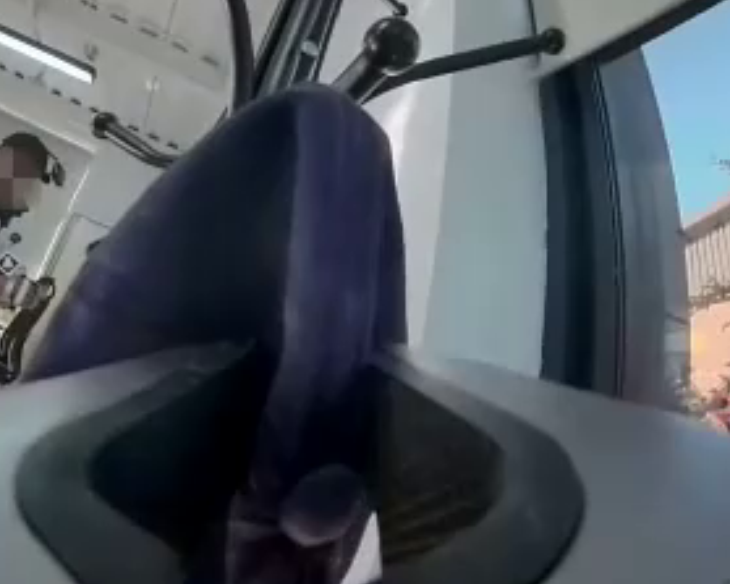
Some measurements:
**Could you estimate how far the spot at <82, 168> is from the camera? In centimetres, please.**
318.4 cm, roughly.

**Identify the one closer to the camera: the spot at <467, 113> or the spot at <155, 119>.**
Going with the spot at <467, 113>.

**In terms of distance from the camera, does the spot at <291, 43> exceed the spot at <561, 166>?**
nope

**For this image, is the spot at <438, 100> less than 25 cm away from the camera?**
nope

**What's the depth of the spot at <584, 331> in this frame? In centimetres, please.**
Around 52.8 cm.

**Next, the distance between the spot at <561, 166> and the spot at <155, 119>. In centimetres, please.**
Estimated: 370.1 cm.

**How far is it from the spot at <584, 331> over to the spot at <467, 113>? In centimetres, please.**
Just about 33.5 cm.

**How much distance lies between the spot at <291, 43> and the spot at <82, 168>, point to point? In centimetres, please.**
Just about 415.5 cm.

